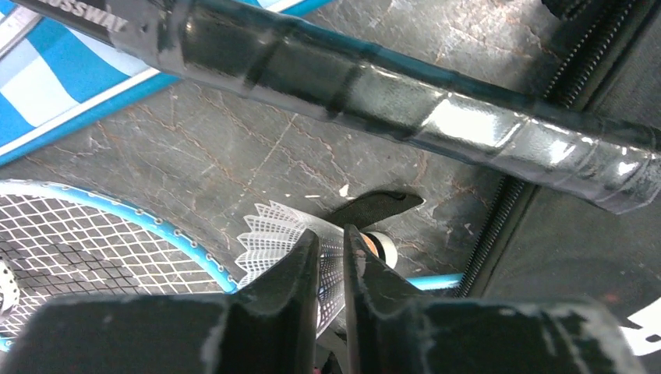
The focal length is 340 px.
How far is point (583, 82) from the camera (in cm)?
11.4
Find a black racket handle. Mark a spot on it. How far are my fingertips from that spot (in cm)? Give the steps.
Where the fingertips would meet: at (331, 230), depth ≈ 14.9 cm
Black racket handle: at (253, 52), depth ≈ 8.8 cm
Ahead = object depth − fingertip depth = 8.8 − 14.9 = -6.1 cm
Right of the fingertips ≈ -2.0 cm
Down from the fingertips ≈ -5.4 cm
Total distance = √(ahead² + right² + down²) = √((-6.1)² + (-2.0)² + (-5.4)²) = 8.4 cm
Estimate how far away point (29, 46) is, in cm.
12.5
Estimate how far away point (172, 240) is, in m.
0.172
